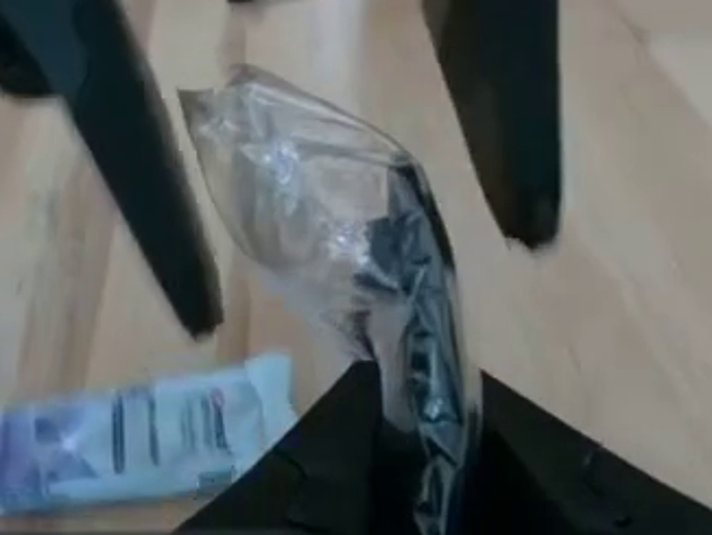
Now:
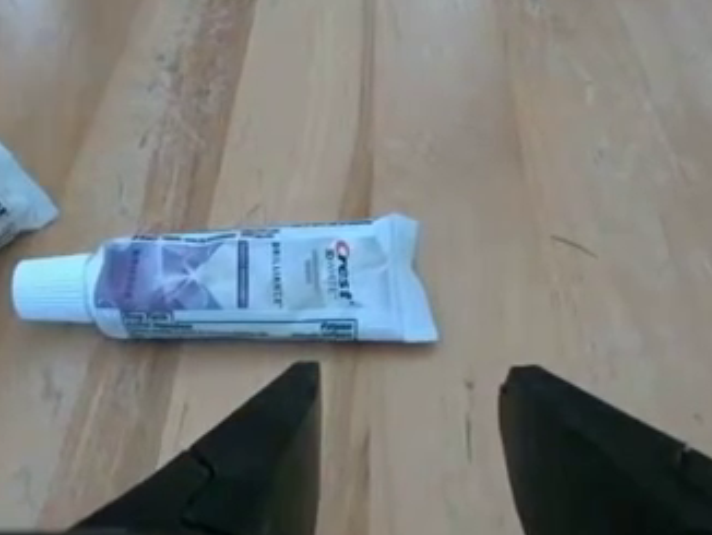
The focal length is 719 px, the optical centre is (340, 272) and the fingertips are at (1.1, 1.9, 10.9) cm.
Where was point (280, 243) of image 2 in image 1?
[156, 400]
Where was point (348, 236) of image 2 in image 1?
[223, 383]
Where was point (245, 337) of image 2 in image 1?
[123, 500]
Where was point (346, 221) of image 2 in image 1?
[221, 366]
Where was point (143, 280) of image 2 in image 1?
[15, 457]
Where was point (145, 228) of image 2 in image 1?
[22, 389]
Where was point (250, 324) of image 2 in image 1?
[127, 487]
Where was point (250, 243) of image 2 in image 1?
[125, 405]
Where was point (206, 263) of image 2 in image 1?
[80, 430]
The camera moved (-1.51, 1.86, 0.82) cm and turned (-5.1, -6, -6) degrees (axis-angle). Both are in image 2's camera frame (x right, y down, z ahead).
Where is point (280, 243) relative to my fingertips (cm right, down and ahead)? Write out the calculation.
In image 1: (156, 400)
Lens distortion: small
With the camera's turn undone = (156, 400) rotated by (5.1, 6, 6) degrees = (227, 318)
Disparity in y = 318 - 243 = 75 px
Pixels from centre = 318 - 272 = 46 px
Depth = (focal length * move down - pixels from centre * move ahead) / disparity = (719 * 1.86 - 46 * 0.82) / 75 = (1337.34 - 37.72) / 75 = 1299.62 / 75 = 17.3 cm
Right of the camera = (x - centre x) * depth / focal length = (280 - 340) * 17.3 / 719 = -1.4 cm
Down from the camera = (y - centre y) * depth / focal length = (243 - 272) * 17.3 / 719 = -0.7 cm
From the fingertips = (right, down, depth) - fingertips = (-1.4, -0.7, 17.3) - (1.1, 1.9, 10.9) = (-2.5, -2.6, 6.4) cm
Between the fingers? no
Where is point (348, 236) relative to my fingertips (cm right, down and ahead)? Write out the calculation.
In image 1: (223, 383)
Lens distortion: small
With the camera's turn undone = (223, 383) rotated by (5.1, 6, 6) degrees = (293, 309)
Disparity in y = 309 - 236 = 73 px
Pixels from centre = 309 - 272 = 37 px
Depth = (focal length * move down - pixels from centre * move ahead) / disparity = (719 * 1.86 - 37 * 0.82) / 73 = (1337.34 - 30.34) / 73 = 1307 / 73 = 17.9 cm
Right of the camera = (x - centre x) * depth / focal length = (348 - 340) * 17.9 / 719 = 0.2 cm
Down from the camera = (y - centre y) * depth / focal length = (236 - 272) * 17.9 / 719 = -0.9 cm
From the fingertips = (right, down, depth) - fingertips = (0.2, -0.9, 17.9) - (1.1, 1.9, 10.9) = (-0.9, -2.8, 7.0) cm
Between the fingers? no
